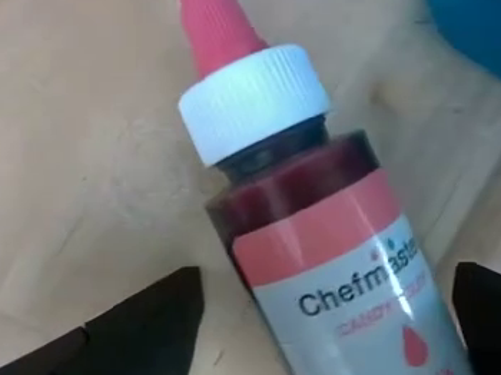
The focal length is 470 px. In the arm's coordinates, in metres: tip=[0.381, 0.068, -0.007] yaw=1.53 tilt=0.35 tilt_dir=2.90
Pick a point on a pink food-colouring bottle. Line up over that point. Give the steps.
Pink food-colouring bottle: pixel (332, 279)
Going straight down, the gripper lands at: (340, 290)
Error right in the picture ≈ -0.006 m
Error up in the picture ≈ 0.008 m
Picture right, in the arm's axes = (cos(yaw), sin(yaw)) = (cos(1.53), sin(1.53)) = (0.041, 0.999)
Picture up, in the arm's axes = (-sin(yaw), cos(yaw)) = (-0.999, 0.041)
Move = error right * picture right + error up * picture up = -0.006 * (0.041, 0.999) + 0.008 * (-0.999, 0.041) = (-0.008, -0.006) m
New position = tip + move = (0.381, 0.068) + (-0.008, -0.006) = (0.373, 0.062) m
Distance to move = sqrt((-0.008)^2 + (-0.006)^2) = 0.010 m
Lined up before moving (within 0.02 m)? 0.010 < 0.02, so yes
